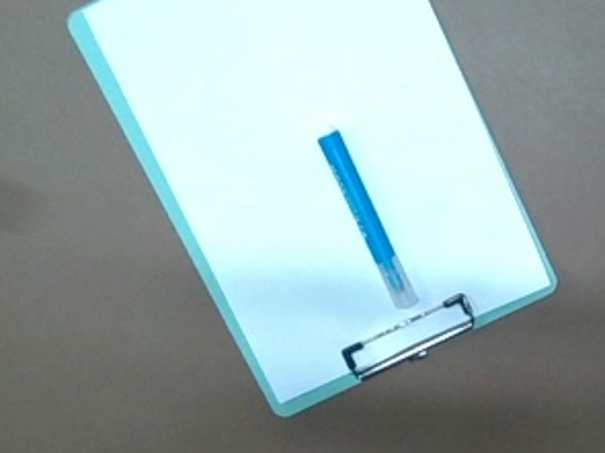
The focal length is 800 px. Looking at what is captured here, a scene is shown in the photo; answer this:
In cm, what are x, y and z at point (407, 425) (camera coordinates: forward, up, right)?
(55.8, -14.3, 7.5)

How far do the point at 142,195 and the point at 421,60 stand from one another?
0.211 m

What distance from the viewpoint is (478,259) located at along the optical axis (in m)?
0.537

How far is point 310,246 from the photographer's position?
554mm

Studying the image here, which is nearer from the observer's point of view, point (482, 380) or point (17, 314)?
point (482, 380)

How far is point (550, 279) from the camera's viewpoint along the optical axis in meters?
0.532

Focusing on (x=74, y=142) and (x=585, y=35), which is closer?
(x=585, y=35)

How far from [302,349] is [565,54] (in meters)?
0.269

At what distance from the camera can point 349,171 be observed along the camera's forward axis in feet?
1.755

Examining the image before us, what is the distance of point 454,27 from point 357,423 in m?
0.282

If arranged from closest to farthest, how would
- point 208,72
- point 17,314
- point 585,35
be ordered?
1. point 585,35
2. point 208,72
3. point 17,314

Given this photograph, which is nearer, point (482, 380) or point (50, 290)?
point (482, 380)

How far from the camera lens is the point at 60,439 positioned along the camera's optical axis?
0.596 m

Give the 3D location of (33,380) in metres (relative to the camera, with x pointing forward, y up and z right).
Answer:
(0.594, -0.112, -0.191)

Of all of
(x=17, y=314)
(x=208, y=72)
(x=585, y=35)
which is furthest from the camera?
(x=17, y=314)

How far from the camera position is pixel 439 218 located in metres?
0.539

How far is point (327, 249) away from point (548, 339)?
0.550ft

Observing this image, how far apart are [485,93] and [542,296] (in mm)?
144

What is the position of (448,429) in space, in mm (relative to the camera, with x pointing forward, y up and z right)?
(554, -146, 105)

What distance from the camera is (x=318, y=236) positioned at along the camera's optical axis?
55.2 cm

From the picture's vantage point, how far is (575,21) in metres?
0.517

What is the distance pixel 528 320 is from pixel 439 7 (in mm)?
220

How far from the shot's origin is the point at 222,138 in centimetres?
55.6
